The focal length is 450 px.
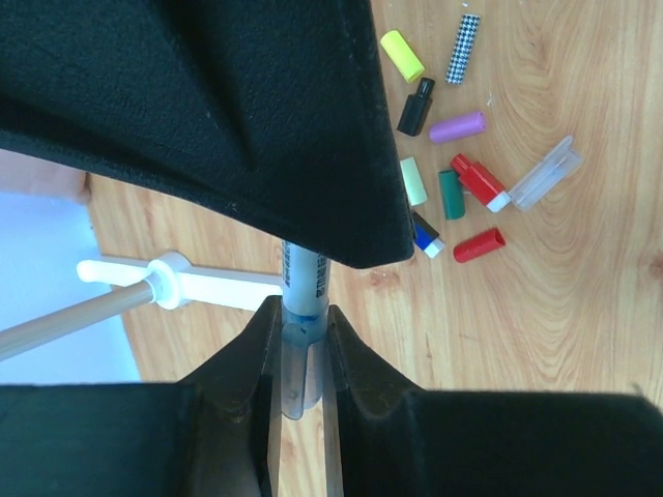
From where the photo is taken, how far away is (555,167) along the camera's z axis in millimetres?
247

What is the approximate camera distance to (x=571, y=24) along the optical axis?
227 mm

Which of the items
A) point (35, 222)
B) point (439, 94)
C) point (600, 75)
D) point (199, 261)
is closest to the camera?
point (600, 75)

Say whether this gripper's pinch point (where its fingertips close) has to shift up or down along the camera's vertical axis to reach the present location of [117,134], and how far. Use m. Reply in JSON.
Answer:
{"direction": "up", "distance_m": 0.037}

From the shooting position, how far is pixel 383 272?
0.34 m

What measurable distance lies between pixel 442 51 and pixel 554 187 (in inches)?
3.97

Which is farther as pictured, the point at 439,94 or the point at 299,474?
the point at 299,474

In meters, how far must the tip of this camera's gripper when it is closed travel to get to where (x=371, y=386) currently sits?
0.07

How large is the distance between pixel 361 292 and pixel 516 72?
0.613 ft

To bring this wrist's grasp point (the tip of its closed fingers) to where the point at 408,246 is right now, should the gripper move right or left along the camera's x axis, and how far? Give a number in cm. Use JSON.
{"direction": "right", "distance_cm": 2.4}

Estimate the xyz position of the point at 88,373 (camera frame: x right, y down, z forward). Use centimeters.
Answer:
(-34.0, 17.5, 60.1)

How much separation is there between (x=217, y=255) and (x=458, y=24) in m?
0.29

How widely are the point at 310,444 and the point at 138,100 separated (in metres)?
0.46

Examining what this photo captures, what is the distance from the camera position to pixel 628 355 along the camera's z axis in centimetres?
26.4

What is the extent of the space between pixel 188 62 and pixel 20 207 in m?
0.58

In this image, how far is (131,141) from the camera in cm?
6.7

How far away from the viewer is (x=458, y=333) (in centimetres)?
32.1

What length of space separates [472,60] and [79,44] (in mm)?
242

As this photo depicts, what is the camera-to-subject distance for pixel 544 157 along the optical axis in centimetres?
25.0

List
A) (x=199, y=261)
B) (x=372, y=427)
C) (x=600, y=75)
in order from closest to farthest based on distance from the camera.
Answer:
(x=372, y=427)
(x=600, y=75)
(x=199, y=261)

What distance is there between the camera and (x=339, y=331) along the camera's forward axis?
0.361 ft

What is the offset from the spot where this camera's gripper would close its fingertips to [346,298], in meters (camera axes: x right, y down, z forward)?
(0.021, 0.021, 0.219)

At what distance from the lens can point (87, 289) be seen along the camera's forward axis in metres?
0.59

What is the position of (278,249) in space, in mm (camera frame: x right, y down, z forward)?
(-47, 1, 391)

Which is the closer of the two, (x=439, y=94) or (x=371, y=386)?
(x=371, y=386)

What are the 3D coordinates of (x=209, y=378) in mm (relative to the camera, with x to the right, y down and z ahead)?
(-22, 24, 80)
